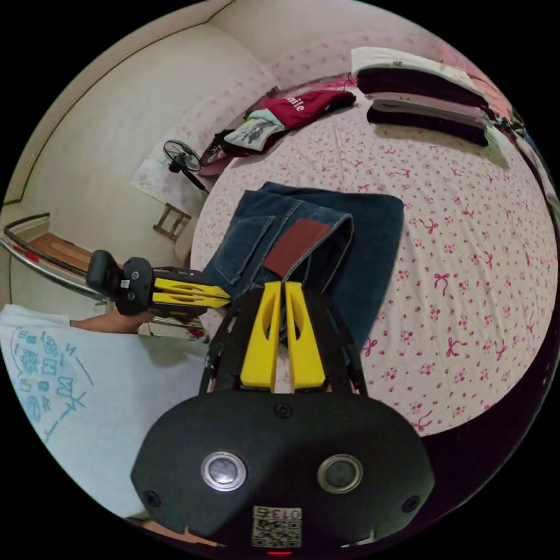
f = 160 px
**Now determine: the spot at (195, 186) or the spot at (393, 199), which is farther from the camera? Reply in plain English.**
The spot at (195, 186) sits farther back.

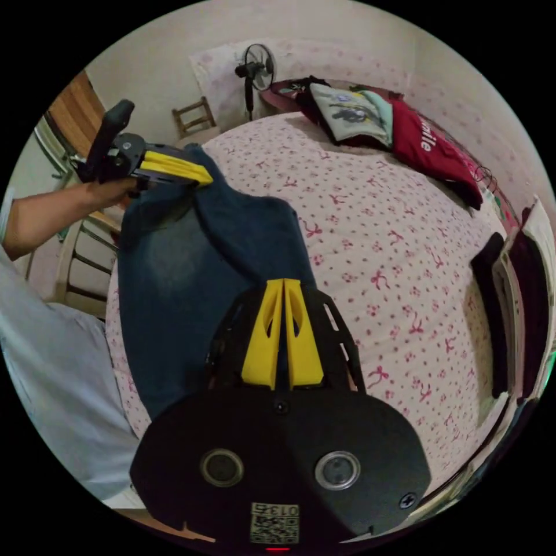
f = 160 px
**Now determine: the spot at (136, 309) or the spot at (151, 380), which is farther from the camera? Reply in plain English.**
The spot at (136, 309) sits farther back.

